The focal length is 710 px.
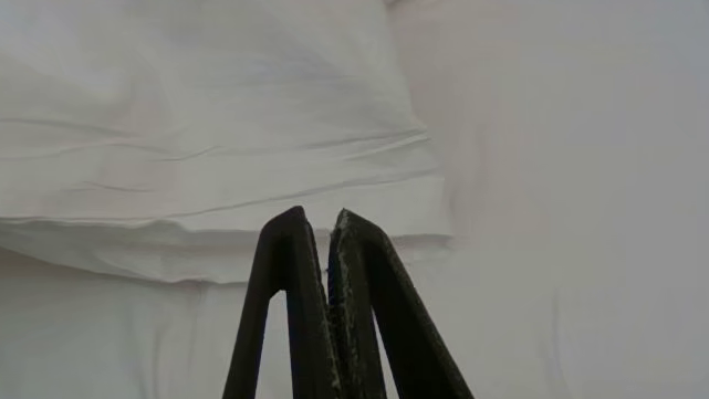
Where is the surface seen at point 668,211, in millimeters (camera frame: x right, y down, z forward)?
(171, 8, 414)

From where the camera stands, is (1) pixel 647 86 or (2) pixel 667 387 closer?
(2) pixel 667 387

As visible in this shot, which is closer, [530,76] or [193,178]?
[193,178]

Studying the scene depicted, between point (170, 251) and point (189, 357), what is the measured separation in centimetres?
5.2

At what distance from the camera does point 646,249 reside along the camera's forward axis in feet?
1.29

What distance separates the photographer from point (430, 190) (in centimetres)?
36.8

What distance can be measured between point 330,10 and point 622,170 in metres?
0.20

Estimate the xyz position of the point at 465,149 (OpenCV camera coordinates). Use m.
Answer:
(0.066, -0.029, 0.453)

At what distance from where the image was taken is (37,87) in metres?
0.30

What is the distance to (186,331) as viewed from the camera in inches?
13.34

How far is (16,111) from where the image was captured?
0.29 meters

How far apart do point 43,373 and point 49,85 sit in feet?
0.45

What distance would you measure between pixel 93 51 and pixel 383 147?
14.8cm

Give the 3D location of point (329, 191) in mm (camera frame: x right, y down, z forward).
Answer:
(-13, -3, 353)

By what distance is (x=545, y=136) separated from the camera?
465 millimetres

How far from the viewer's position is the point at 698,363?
343mm

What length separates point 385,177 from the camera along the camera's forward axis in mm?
363

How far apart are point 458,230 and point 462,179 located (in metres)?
0.04

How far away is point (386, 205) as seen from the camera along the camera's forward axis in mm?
356

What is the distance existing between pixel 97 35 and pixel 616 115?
0.32m

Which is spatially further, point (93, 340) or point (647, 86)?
point (647, 86)
